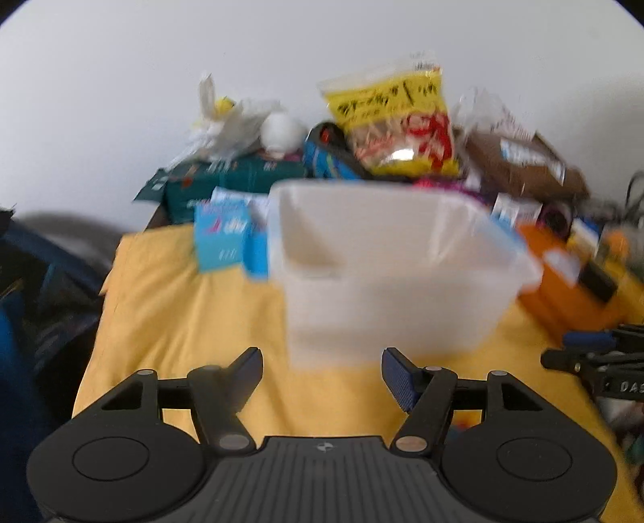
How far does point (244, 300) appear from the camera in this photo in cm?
36.2

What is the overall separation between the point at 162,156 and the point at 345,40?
1.629 feet

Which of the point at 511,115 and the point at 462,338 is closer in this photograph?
the point at 462,338

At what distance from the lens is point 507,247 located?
0.299m

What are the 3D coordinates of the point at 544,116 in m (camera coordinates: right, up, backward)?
(0.660, 0.500, -0.595)

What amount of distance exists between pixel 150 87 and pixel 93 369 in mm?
594

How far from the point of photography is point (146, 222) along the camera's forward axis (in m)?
0.689

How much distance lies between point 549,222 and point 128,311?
2.364 feet

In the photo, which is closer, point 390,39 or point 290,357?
point 290,357

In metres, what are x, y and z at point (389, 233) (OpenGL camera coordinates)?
(0.090, 0.070, -0.392)

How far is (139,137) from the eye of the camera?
549mm

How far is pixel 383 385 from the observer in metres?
0.296

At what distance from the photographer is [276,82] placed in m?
0.537

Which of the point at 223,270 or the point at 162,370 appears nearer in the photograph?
the point at 162,370

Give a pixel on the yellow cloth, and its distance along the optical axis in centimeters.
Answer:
(181, 322), 32.9 centimeters

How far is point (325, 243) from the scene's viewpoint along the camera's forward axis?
38.7cm

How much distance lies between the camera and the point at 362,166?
1.706ft

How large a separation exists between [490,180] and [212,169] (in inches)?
20.35
